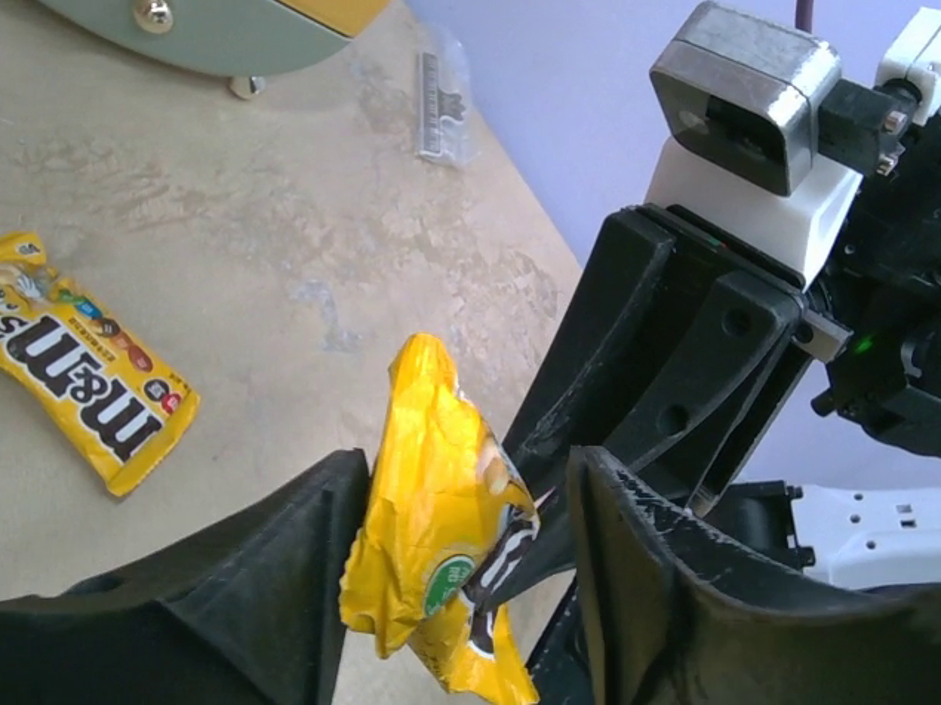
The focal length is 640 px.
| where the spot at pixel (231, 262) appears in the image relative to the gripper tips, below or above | above |
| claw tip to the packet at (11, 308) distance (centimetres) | 24.8 |
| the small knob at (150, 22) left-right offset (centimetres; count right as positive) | -19.0 |
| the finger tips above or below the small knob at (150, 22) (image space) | below |
